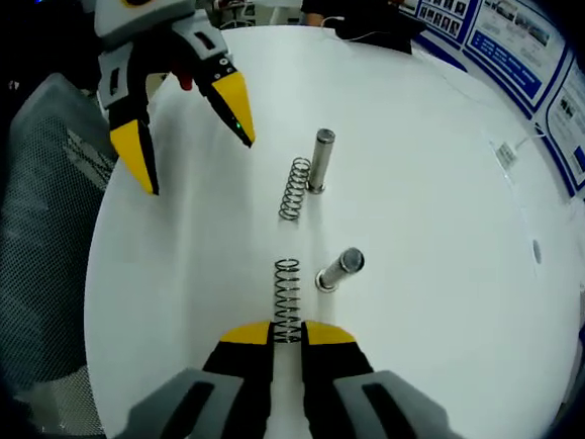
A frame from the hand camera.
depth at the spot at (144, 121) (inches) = 4.1
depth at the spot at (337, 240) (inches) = 6.1
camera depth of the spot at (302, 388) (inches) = 4.3
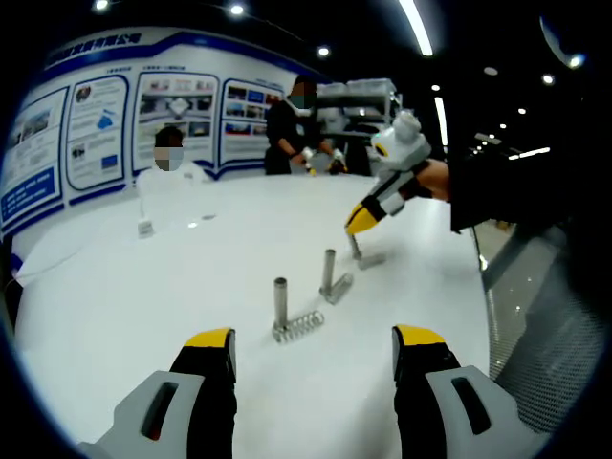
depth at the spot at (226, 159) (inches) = 81.5
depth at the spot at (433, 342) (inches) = 3.0
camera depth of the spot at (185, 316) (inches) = 7.0
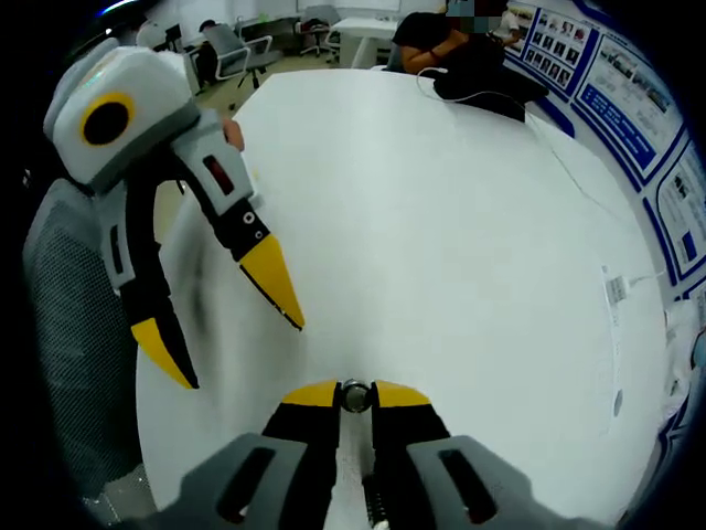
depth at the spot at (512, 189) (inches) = 9.3
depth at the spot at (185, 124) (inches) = 2.8
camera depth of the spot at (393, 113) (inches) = 11.2
